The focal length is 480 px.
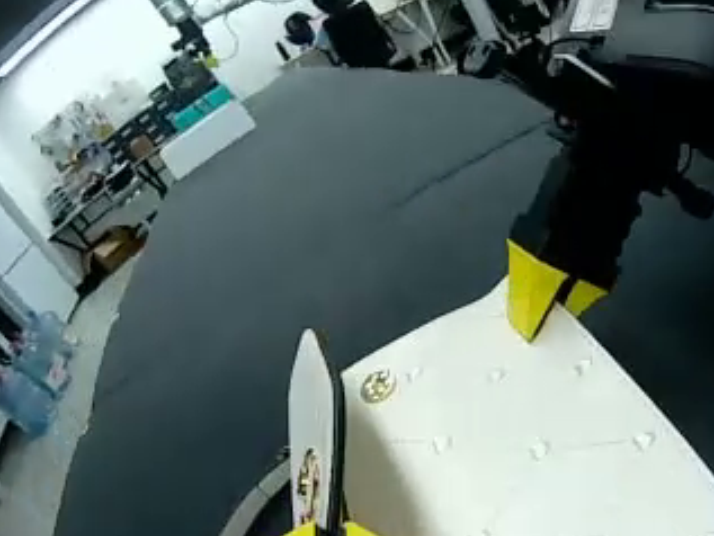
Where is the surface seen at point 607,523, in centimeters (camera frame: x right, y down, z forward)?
(8.5, 7.9, 12.4)

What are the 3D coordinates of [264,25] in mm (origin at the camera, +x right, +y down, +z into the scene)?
(-943, -2703, 4696)

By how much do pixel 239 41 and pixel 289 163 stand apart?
4628 millimetres

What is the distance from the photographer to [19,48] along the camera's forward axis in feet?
12.68

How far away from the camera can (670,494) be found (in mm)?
120

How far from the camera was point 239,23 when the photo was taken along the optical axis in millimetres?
4636

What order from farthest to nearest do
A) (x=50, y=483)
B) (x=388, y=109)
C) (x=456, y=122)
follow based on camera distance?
(x=50, y=483)
(x=388, y=109)
(x=456, y=122)

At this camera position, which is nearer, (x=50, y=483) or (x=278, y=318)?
(x=278, y=318)

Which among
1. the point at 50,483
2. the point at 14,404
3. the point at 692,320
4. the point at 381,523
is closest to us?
the point at 381,523

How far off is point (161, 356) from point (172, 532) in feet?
0.83

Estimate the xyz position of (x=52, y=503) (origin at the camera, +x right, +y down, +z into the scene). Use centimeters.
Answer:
(-157.2, 114.1, 185.9)

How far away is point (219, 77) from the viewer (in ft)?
15.76

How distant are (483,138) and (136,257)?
481.9 cm

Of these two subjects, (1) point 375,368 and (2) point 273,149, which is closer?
(1) point 375,368

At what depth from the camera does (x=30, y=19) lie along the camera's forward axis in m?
3.67

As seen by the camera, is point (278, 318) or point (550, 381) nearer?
point (550, 381)

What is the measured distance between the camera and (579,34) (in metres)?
0.17

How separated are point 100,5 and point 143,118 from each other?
1.54 meters

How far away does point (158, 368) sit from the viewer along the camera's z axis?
47.3 cm

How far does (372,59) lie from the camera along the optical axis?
4.13 metres

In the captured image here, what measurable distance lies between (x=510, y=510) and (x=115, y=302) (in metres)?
4.21

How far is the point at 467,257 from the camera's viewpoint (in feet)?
1.18

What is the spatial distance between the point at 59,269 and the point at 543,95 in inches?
208.10
